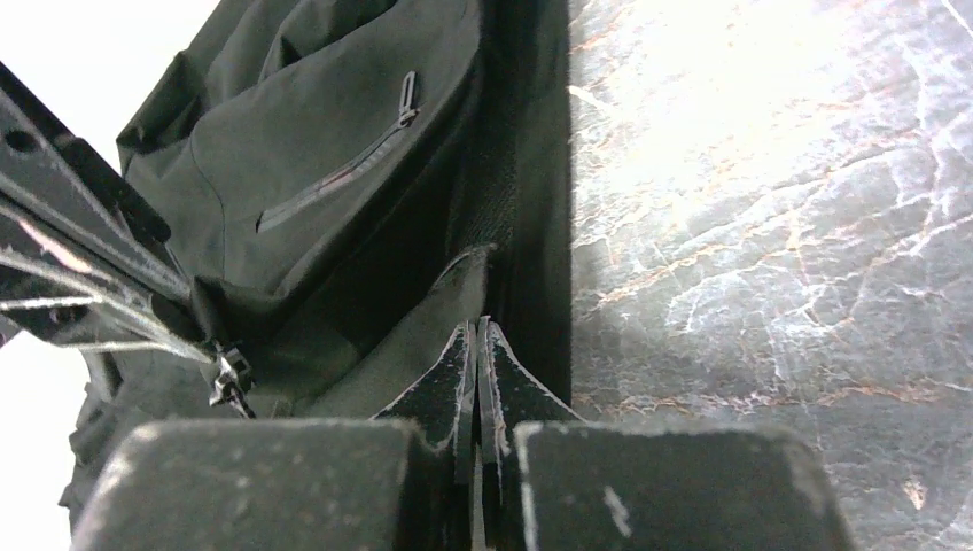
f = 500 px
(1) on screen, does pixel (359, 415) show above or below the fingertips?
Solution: Below
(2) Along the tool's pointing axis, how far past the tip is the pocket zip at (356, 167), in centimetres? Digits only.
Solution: 13.9
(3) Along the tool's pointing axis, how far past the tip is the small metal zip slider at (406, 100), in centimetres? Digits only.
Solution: 14.2
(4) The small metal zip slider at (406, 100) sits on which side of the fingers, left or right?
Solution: left
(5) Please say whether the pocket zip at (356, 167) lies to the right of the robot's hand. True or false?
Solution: False
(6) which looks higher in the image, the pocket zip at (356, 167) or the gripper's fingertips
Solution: The pocket zip at (356, 167)
